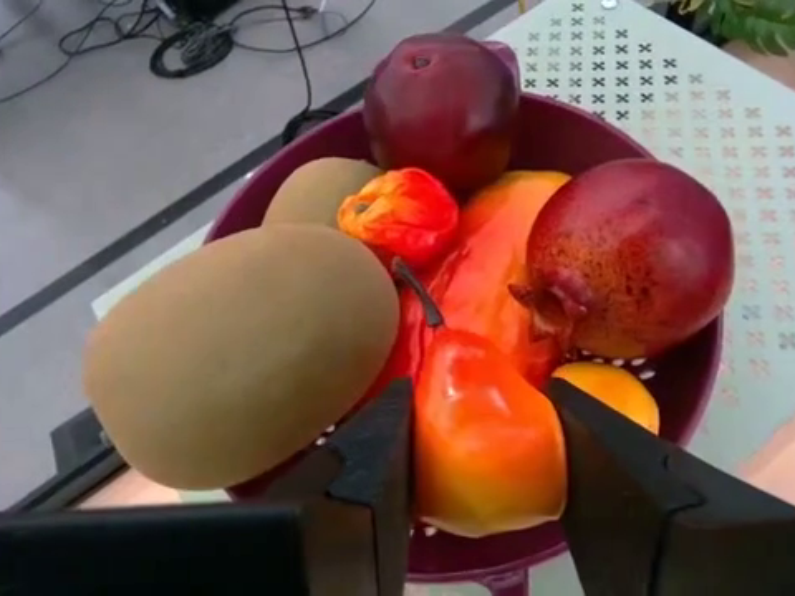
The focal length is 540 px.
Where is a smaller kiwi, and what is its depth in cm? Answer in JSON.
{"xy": [323, 192], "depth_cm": 16.5}
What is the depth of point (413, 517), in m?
0.092
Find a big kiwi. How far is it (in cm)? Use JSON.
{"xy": [240, 358], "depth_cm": 10.9}
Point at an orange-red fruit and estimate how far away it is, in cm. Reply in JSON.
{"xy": [486, 434], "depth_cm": 8.6}
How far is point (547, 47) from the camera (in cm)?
28.3
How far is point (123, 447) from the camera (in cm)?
10.9
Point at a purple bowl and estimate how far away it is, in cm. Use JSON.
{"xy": [674, 389], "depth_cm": 13.3}
